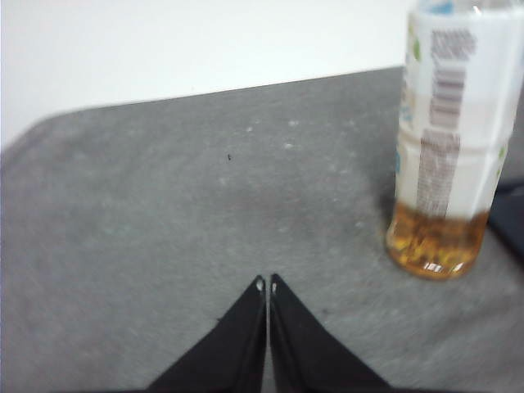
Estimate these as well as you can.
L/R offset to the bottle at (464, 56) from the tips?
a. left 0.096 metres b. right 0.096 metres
b. right 0.096 metres
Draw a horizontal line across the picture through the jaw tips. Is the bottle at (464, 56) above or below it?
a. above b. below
a. above
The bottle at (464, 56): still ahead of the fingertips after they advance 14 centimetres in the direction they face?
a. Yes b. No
b. No
